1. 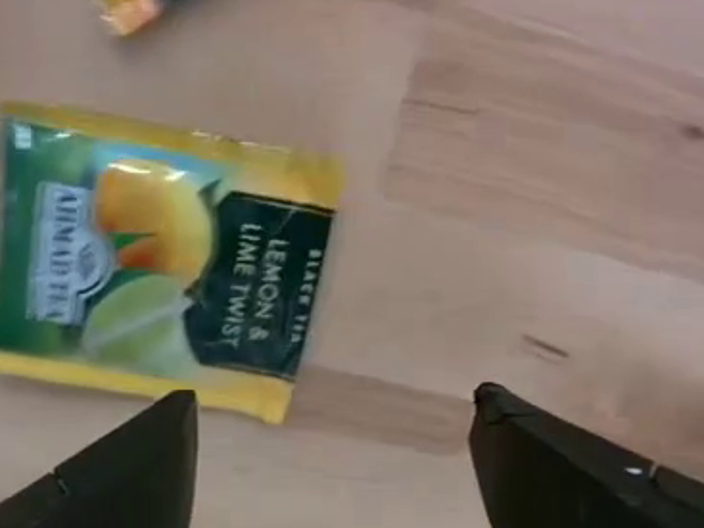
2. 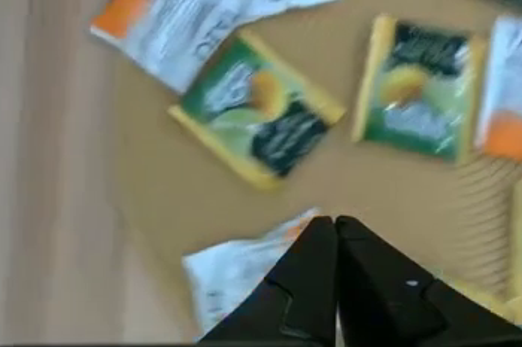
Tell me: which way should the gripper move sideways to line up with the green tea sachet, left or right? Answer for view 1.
left
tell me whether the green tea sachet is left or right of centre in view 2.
right
